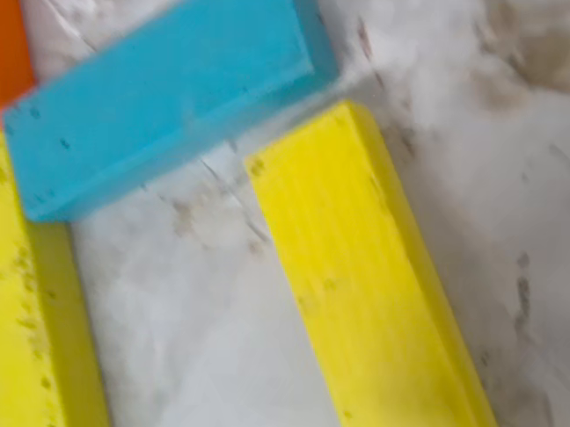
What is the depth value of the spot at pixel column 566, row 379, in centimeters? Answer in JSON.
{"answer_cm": 11.6}
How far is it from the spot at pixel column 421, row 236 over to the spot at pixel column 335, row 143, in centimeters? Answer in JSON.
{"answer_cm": 2.8}
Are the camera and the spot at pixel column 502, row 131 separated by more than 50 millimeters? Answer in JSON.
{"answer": true}
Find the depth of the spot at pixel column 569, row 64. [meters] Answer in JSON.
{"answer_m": 0.116}
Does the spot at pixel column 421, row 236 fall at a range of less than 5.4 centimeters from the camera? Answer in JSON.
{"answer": false}
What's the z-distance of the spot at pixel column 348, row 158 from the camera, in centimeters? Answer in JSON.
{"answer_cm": 12.7}
